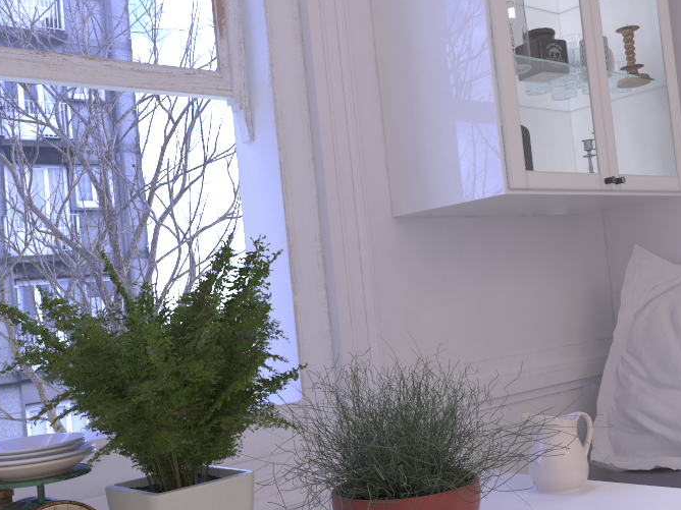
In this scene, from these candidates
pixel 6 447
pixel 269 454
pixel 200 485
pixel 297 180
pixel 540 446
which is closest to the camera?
pixel 200 485

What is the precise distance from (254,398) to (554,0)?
1.40m

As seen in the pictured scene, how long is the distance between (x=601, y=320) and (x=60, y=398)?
6.82 feet

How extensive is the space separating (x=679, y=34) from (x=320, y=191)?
129cm

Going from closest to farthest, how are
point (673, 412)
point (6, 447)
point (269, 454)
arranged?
point (6, 447), point (269, 454), point (673, 412)

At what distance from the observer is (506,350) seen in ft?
8.42

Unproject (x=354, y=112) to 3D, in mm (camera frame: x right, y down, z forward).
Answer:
(35, -359, 2277)

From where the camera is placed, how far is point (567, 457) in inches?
66.5

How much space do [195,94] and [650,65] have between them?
126 centimetres

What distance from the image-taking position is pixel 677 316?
2555mm

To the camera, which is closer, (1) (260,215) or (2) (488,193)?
(2) (488,193)

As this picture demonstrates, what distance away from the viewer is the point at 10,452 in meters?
1.25

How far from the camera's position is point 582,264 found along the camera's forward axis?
9.32 feet

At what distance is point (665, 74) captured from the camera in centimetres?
253

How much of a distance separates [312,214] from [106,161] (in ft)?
5.23

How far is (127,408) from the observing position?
1213 millimetres

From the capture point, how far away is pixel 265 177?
7.30 ft

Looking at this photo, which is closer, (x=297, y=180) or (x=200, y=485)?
(x=200, y=485)

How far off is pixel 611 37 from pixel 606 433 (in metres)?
1.13

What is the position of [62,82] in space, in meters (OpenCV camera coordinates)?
(-0.59, -0.37, 1.97)

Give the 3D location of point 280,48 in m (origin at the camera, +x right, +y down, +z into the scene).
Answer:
(-0.14, -0.50, 2.22)

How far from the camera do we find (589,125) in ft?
7.44

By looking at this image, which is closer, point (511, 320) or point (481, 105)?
point (481, 105)
